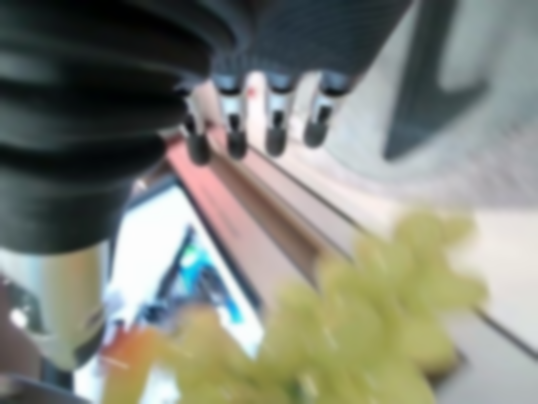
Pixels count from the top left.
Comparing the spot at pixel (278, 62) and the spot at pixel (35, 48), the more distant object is the spot at pixel (278, 62).
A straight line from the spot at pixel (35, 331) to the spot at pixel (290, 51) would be 13.6 centimetres long.
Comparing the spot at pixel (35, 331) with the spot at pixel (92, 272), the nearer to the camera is the spot at pixel (92, 272).
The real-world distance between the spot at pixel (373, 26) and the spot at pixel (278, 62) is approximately 2.5 centimetres.
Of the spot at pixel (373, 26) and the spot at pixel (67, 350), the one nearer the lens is the spot at pixel (373, 26).
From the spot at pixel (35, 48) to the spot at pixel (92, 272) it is 4.9 centimetres.
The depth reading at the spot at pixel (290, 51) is 7.0 centimetres.
